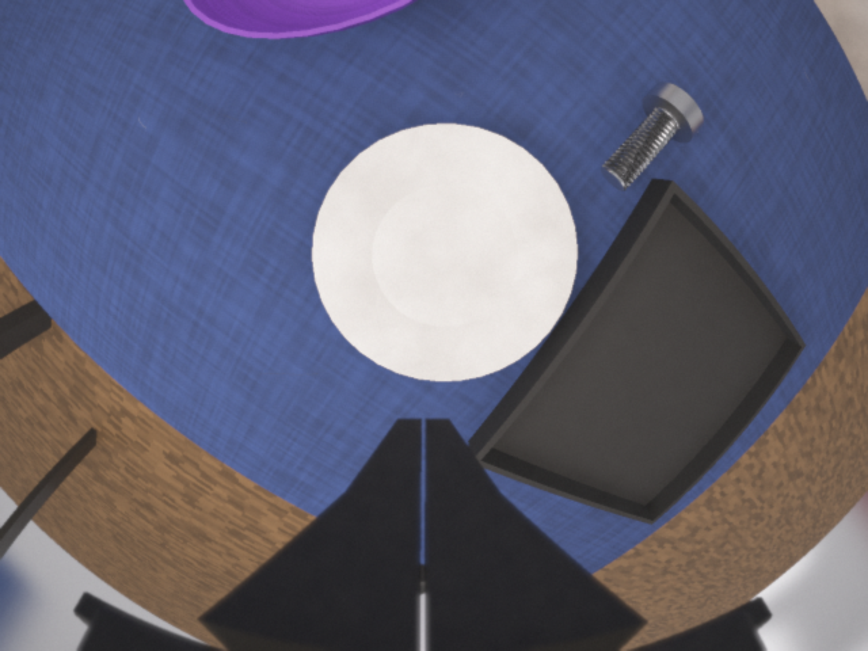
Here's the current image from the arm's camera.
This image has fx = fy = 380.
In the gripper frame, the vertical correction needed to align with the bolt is 10.8 centimeters up.
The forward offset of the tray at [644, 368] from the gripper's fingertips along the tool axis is 13.6 centimeters.
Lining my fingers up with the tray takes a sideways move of 16.4 centimeters to the right.
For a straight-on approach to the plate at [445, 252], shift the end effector 1.2 centimeters to the right and 2.8 centimeters up.
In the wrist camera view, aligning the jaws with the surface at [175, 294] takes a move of 18.9 centimeters to the left and 0.4 centimeters up.
